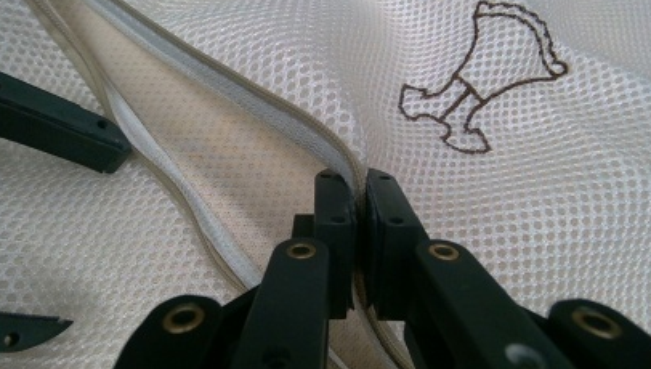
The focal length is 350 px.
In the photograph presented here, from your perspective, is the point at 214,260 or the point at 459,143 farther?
the point at 459,143

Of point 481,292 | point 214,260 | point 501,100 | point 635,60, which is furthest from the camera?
point 635,60

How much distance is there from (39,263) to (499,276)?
148 mm

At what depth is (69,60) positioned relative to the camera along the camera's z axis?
0.139 metres

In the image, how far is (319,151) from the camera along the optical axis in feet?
0.357

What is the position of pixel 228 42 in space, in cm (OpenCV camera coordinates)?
(-3.2, -4.7, 11.4)

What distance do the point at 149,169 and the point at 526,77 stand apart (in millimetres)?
155

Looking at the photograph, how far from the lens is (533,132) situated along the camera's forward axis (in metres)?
0.143

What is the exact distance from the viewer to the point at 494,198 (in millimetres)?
129

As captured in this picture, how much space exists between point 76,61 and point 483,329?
0.169 metres

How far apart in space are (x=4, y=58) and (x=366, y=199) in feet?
0.499

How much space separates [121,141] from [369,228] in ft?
0.286

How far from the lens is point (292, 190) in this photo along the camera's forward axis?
107mm

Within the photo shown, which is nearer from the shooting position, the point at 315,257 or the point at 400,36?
the point at 315,257

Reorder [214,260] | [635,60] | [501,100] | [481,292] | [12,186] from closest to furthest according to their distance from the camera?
[481,292]
[214,260]
[12,186]
[501,100]
[635,60]

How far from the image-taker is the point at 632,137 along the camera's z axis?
137mm

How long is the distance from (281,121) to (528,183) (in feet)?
0.313

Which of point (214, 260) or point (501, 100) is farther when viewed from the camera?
point (501, 100)

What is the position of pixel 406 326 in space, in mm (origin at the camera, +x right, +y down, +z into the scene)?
(18, 31, 77)

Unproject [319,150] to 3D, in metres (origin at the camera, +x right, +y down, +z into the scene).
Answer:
(-0.002, -0.011, 0.108)

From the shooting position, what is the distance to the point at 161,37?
0.400 feet

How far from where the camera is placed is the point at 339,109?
0.102 metres

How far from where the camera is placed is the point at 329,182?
0.098m
